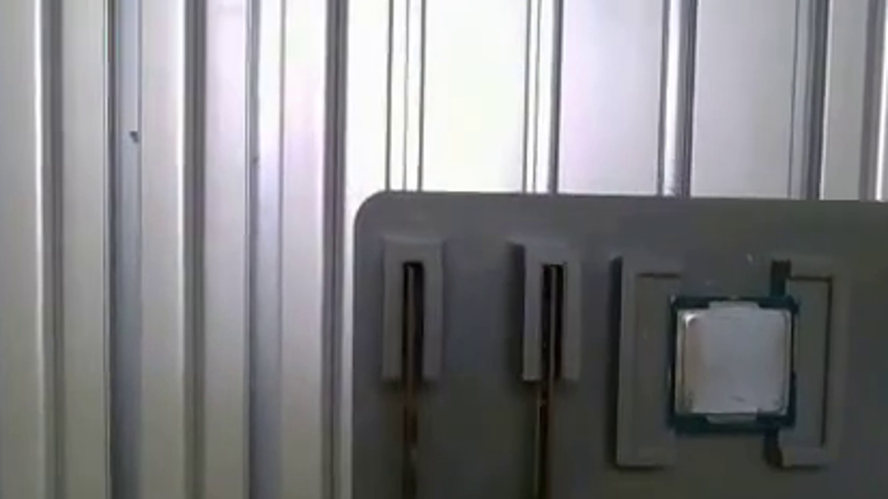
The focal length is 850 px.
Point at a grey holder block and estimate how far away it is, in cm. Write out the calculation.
Location: (813, 280)
Edge pixels: (809, 465), (812, 259)
Apparent size = √((812 − 809)² + (465 − 259)²) = 206 px
Actual size ≈ 5.8 cm
Depth = focal length × actual size ÷ apparent size = 850 × 5.8 ÷ 206 = 23.9 cm
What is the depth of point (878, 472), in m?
0.25
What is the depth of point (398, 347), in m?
0.22
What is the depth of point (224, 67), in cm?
23.9
